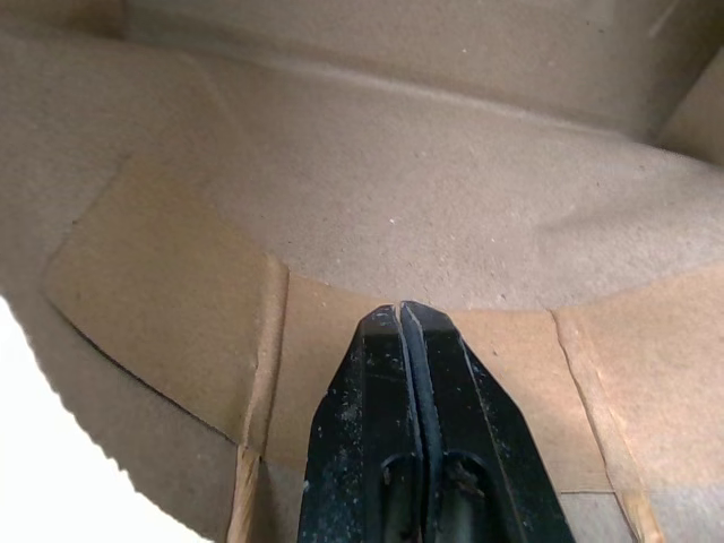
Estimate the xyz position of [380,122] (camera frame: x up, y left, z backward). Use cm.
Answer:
(5.7, -1.0, -17.4)

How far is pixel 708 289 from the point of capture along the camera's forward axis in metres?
0.13

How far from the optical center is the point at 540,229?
154mm

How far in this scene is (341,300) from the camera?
0.12 metres

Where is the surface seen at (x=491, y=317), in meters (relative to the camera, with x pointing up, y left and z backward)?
(-0.013, -0.039, -0.126)

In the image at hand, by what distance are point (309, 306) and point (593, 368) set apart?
2.99 inches

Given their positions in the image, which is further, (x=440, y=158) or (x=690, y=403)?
(x=440, y=158)

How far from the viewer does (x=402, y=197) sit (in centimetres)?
15.2

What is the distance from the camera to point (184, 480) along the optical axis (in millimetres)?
77

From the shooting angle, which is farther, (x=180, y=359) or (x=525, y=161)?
(x=525, y=161)

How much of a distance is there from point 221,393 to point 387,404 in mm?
39

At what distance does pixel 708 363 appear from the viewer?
0.12 meters

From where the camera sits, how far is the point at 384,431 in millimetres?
62

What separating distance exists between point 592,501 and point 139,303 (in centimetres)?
10.4

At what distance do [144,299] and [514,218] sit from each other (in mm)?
119

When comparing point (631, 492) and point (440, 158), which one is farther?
point (440, 158)

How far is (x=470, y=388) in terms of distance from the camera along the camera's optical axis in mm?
68

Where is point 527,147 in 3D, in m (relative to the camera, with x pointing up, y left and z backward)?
(0.051, -0.071, -0.183)

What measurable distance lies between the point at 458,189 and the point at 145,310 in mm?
111

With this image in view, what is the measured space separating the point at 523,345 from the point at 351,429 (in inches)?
2.87

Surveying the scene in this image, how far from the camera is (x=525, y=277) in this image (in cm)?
13.9
